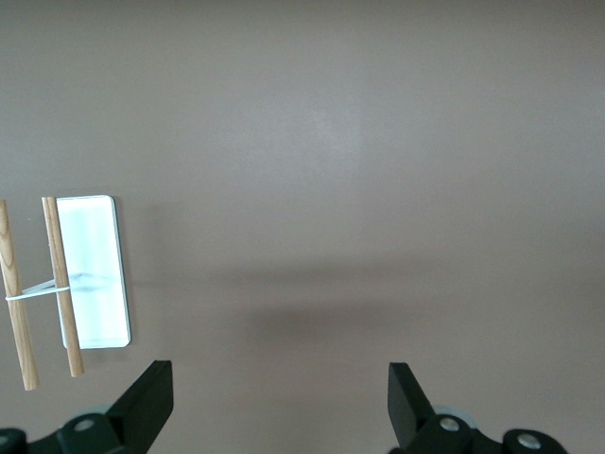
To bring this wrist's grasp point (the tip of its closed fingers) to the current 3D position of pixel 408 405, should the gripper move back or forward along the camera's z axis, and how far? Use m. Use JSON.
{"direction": "back", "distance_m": 0.046}

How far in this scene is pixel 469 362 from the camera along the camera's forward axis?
0.57m

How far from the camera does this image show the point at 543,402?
0.58 metres

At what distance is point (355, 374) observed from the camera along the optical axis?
1.906ft

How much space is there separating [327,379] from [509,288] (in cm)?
31.5

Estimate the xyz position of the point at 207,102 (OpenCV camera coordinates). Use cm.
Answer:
(-14.2, -18.7, 53.0)

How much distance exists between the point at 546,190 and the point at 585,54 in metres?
0.19

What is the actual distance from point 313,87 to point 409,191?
0.673 feet

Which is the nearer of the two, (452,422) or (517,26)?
(452,422)

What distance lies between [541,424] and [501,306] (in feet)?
0.69

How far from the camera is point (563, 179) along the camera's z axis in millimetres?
529

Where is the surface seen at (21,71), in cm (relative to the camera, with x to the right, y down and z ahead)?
(-41.6, -23.4, 53.3)

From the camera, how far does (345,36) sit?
1.678 ft

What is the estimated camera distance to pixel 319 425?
0.59 metres

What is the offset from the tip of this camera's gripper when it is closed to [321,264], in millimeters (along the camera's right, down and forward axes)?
(35, -12, 394)

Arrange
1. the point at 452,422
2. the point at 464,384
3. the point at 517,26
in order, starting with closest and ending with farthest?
the point at 452,422
the point at 517,26
the point at 464,384

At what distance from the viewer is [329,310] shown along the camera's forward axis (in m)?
0.57

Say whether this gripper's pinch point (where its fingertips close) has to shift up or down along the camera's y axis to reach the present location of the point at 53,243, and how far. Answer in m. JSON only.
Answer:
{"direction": "up", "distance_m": 0.046}

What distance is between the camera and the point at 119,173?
0.55 metres

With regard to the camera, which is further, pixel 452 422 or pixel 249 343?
pixel 249 343

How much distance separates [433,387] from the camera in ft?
1.90

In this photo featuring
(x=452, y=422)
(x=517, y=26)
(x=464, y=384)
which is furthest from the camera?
(x=464, y=384)

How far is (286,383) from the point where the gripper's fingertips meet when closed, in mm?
461

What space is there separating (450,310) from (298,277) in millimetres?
240

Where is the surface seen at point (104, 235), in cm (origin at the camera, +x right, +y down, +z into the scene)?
(-30.7, 0.7, 55.7)

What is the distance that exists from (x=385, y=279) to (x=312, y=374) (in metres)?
0.19
